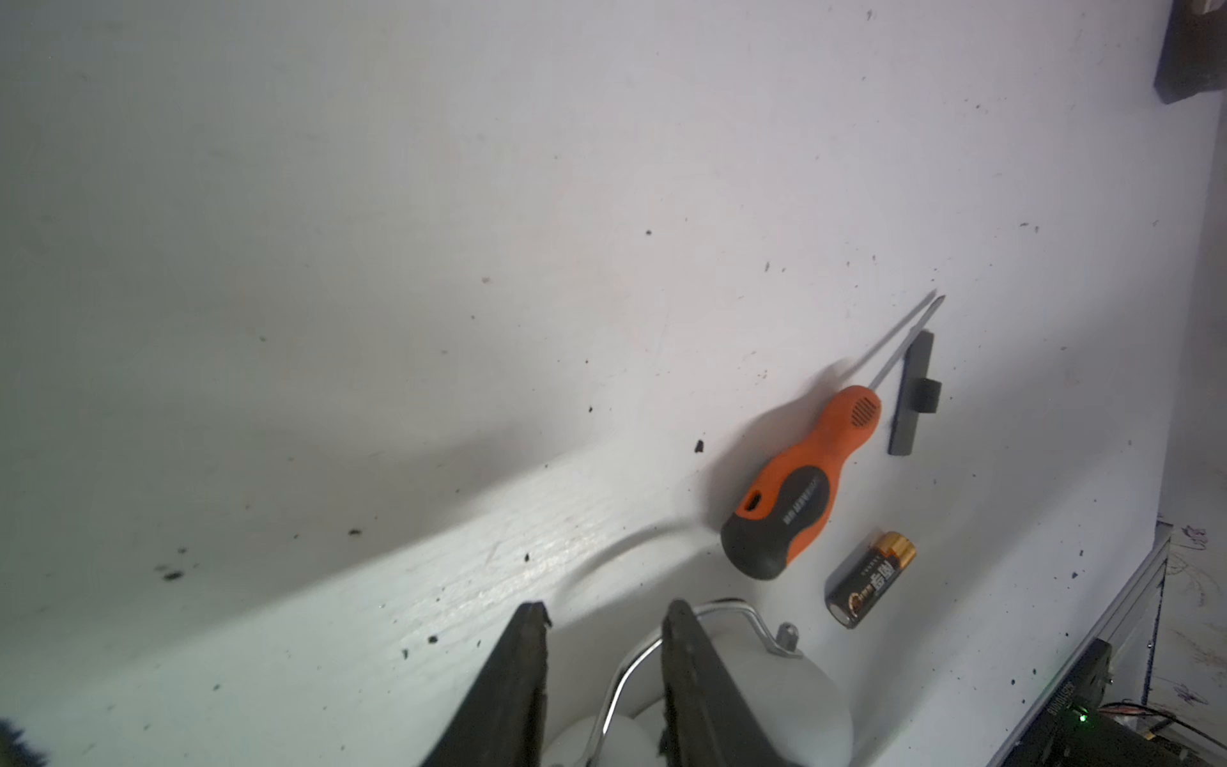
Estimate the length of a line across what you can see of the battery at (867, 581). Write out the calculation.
Physical size: about 5.0 cm
Opposite edges: (836, 617), (906, 538)
Size in the image = sqrt((906 - 836)^2 + (617 - 538)^2) = 106 px
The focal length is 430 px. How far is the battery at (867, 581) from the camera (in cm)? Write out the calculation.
Depth = focal length * physical size / size in the image = 430 * 5.0 / 106 = 20.3 cm
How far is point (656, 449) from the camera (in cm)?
13.9
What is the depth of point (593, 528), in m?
0.133
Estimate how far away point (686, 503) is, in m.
0.149
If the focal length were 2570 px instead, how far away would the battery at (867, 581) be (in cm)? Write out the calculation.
Depth = focal length * physical size / size in the image = 2570 * 5.0 / 106 = 121.2 cm
